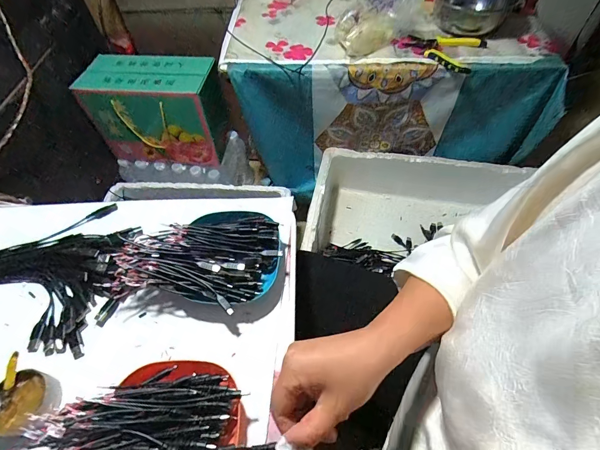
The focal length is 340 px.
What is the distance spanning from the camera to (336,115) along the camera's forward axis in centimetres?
81.9

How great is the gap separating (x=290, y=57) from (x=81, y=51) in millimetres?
570

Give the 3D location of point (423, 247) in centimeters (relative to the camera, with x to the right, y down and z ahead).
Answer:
(15.4, 2.9, 42.4)

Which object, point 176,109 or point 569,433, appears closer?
point 569,433

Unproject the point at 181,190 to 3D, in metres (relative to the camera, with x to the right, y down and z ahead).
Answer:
(-0.332, -0.098, 0.952)

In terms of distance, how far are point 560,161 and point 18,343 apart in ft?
1.997

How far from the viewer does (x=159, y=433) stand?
1.043ft

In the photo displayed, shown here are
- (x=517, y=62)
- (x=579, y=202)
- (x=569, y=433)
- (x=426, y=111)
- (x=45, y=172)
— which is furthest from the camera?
(x=45, y=172)

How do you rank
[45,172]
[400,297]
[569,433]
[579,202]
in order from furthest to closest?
[45,172] > [400,297] > [579,202] > [569,433]

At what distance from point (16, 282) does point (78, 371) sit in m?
0.177

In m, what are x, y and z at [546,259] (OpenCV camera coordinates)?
(0.176, 0.025, 0.242)

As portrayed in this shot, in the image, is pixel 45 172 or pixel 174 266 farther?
pixel 45 172

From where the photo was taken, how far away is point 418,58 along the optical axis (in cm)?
71.4

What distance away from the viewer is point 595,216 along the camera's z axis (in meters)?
0.215

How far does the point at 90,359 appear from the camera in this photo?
406mm

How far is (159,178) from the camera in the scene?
100.8cm

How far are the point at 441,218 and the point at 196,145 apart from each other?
710mm

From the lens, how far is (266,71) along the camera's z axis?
2.303 ft

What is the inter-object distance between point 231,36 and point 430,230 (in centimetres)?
69.1

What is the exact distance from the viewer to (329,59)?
2.374 feet

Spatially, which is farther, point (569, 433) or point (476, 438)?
point (476, 438)

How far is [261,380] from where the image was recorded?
38.5 centimetres

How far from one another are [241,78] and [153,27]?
35.6cm
